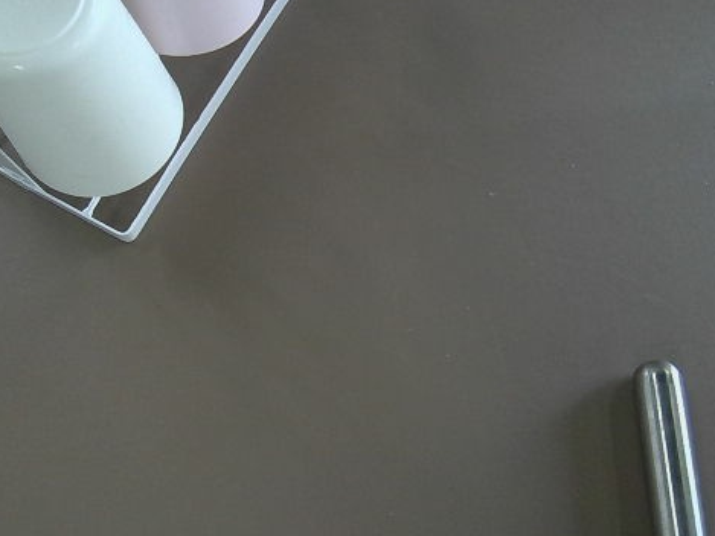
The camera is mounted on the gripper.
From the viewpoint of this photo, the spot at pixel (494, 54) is 43 centimetres away.
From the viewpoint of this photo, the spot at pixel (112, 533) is 35 centimetres away.
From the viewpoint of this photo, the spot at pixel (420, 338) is 39 centimetres away.
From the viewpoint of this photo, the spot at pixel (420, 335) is 39 centimetres away.
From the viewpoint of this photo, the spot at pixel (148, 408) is 37 centimetres away.
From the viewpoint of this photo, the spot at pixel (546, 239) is 41 centimetres away.
